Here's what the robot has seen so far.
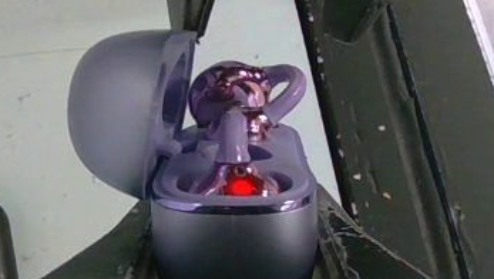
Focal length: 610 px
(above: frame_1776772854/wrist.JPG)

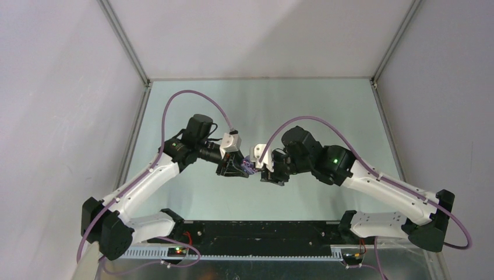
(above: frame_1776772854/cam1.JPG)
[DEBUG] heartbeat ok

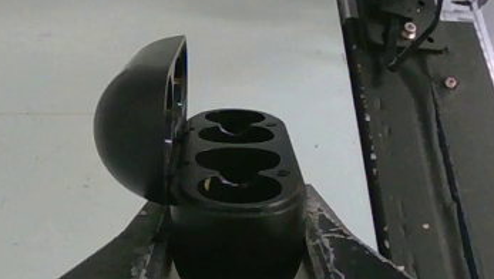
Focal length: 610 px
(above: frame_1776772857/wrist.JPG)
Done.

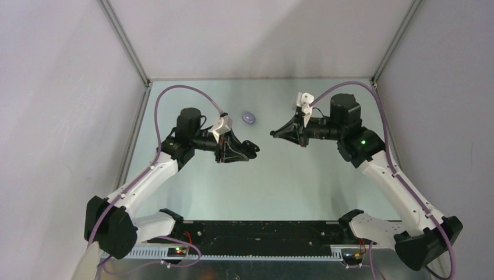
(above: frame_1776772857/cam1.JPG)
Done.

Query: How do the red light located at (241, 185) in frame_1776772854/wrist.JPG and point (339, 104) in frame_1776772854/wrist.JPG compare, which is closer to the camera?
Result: the red light located at (241, 185) in frame_1776772854/wrist.JPG
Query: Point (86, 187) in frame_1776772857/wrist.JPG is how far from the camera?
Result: 39.5cm
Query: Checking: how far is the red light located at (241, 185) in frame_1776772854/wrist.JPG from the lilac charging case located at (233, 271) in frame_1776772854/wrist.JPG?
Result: 1.3cm
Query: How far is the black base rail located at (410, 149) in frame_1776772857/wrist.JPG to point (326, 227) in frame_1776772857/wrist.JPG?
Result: 36.3cm
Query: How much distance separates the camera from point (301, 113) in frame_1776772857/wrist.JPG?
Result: 45.6cm
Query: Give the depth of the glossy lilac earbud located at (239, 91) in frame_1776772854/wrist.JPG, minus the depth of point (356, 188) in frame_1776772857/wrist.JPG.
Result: -31.4cm
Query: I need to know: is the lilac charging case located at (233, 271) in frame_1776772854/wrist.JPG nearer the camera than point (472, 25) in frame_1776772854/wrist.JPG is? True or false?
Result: true
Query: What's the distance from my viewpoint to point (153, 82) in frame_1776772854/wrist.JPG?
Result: 9.7cm
